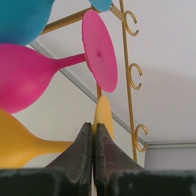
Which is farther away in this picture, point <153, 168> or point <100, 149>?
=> point <153, 168>
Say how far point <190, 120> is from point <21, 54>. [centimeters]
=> approximately 78.9 cm
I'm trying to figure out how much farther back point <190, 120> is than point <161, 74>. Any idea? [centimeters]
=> approximately 21.3 cm
